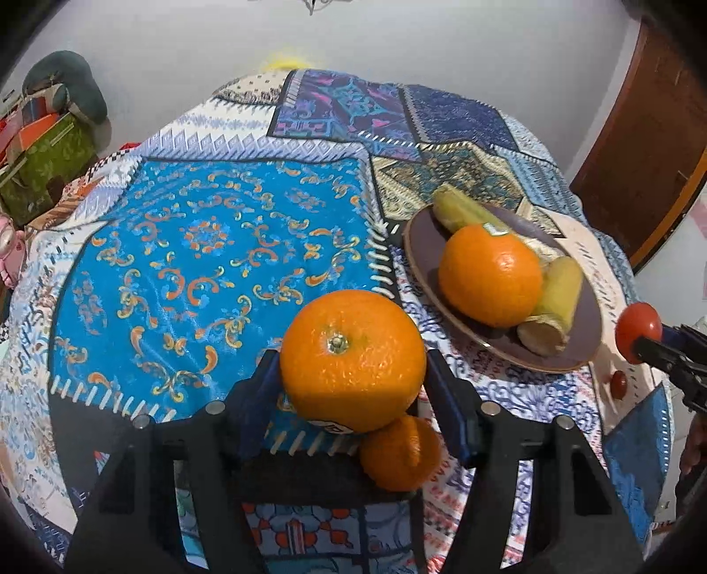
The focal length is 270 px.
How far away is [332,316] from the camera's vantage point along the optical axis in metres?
0.106

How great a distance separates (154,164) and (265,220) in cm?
17.0

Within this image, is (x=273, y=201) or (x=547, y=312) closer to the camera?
(x=547, y=312)

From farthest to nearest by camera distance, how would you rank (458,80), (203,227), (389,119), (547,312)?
(458,80)
(389,119)
(203,227)
(547,312)

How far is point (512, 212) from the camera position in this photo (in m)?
0.252

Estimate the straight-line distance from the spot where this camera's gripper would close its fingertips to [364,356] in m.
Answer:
0.037

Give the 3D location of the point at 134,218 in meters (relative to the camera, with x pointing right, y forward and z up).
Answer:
(-0.156, 0.140, 0.047)

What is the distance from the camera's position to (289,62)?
0.808 m

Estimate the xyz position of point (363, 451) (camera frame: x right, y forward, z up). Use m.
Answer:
(0.004, 0.105, -0.074)

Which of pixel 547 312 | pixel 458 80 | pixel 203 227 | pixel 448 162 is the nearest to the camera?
pixel 547 312

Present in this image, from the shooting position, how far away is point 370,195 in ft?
0.770

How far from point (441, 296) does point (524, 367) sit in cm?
6.6

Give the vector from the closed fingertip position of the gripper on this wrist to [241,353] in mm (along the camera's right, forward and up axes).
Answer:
(-61, 3, -2)

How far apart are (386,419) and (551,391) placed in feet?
0.455

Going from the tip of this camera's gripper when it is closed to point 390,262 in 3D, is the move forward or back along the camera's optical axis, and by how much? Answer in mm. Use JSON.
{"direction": "forward", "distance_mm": 52}

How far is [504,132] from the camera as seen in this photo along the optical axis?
0.391 m

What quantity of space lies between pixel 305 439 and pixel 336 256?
114 mm

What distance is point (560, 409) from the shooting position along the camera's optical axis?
0.138 metres

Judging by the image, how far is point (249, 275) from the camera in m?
0.158

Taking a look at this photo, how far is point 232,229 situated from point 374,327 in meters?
0.130

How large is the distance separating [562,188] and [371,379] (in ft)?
1.662

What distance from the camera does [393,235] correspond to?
214mm

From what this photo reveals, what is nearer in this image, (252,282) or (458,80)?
(252,282)

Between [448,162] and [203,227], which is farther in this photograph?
[448,162]

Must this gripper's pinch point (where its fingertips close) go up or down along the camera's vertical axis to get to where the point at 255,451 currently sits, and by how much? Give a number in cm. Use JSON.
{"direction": "down", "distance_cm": 1.9}

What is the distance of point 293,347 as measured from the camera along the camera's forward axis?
103 mm

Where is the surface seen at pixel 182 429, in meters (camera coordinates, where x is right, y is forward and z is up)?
(-0.052, 0.062, -0.044)
